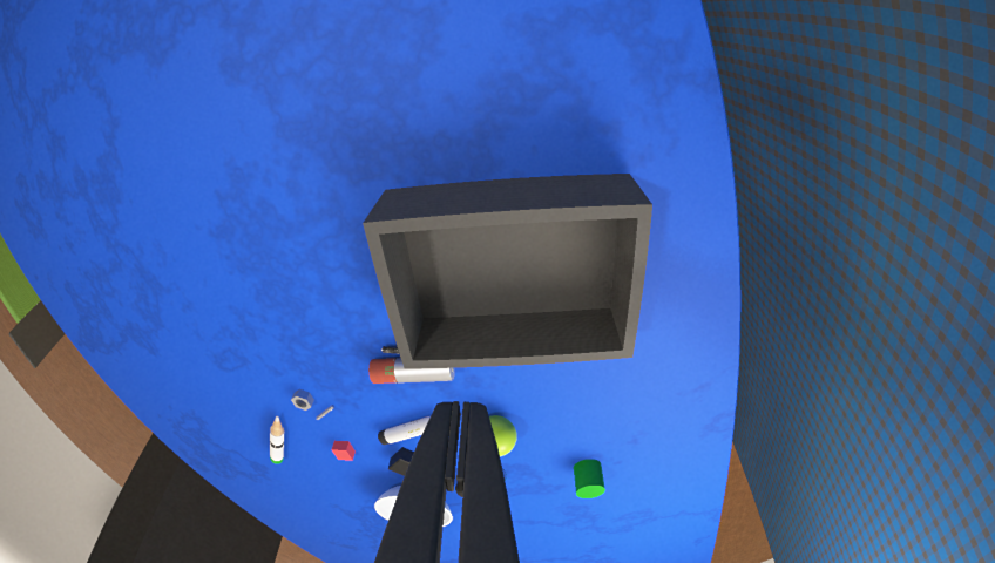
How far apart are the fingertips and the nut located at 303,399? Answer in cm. 32.7 centimetres.
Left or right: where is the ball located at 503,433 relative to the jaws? Pretty sure it's right.
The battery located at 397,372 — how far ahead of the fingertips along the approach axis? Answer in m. Close to 0.159 metres.
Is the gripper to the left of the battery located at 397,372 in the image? no
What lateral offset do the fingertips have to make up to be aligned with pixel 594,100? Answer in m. Close to 0.065 metres right.
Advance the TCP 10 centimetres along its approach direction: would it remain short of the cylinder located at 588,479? yes
